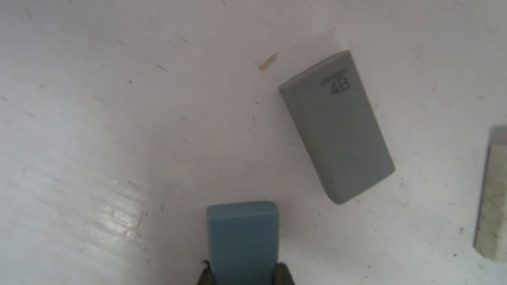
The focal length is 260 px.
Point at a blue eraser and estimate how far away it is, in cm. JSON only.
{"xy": [242, 224], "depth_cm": 8.8}
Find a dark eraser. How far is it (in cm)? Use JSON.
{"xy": [324, 95], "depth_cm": 8.4}
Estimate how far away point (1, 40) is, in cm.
7.8
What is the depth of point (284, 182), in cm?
9.7
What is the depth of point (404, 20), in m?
0.093
